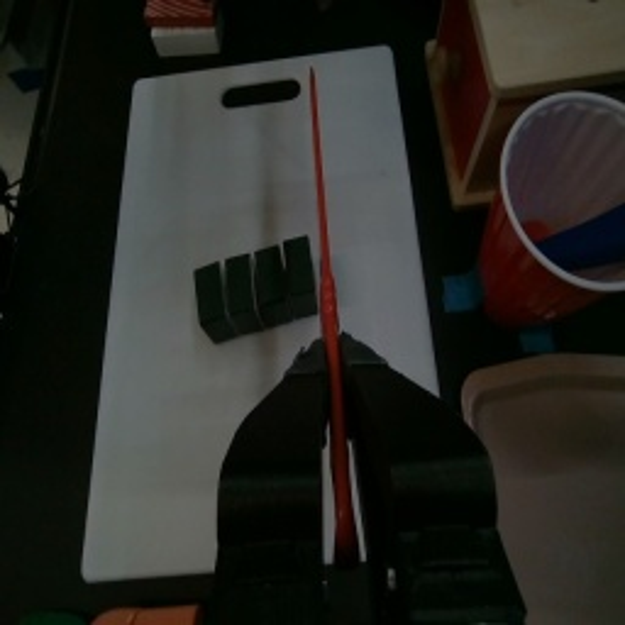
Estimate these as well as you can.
How far is pixel column 555, row 428 from me, looking through this camera?
282 millimeters
Is pixel column 364, row 457 further back in the scene than pixel column 518, row 352? Answer yes or no.
No
How far back from the lens is pixel column 389, row 340?
311 millimeters
Depth to pixel column 565, row 455, please.
277 millimeters
Depth to pixel column 233, row 430, please.
299 millimeters
I'd like the distance from the camera to pixel column 54, row 521.
290 millimeters
